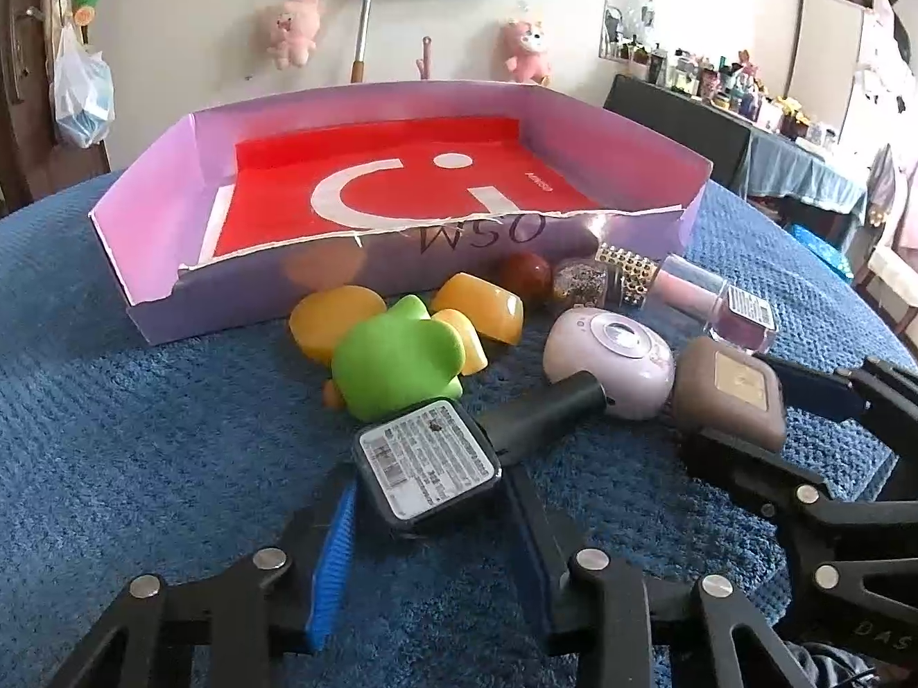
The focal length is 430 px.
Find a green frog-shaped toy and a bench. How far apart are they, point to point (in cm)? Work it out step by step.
Green frog-shaped toy: pixel (401, 365), depth ≈ 12.6 cm
Bench: pixel (84, 445), depth ≈ 12.9 cm
Gap in the image plane ≈ 13.3 cm
Depth gap = 12.9 - 12.6 = 0.3 cm
Total distance = √(gap in the image plane² + depth gap²) = √(13.3² + 0.3²) = 13.3 cm
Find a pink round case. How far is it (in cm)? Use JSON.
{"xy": [612, 358], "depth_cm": 14.0}
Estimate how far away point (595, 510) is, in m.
0.123
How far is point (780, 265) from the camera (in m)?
0.258
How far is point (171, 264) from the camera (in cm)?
20.8
